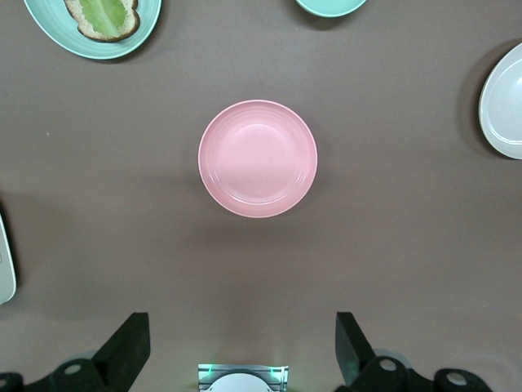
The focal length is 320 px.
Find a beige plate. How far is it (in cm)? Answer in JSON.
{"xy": [505, 102], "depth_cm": 51.8}
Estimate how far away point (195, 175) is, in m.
0.558
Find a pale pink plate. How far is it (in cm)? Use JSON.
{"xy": [257, 158], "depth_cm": 54.8}
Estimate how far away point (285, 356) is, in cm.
67.2
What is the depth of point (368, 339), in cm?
66.4
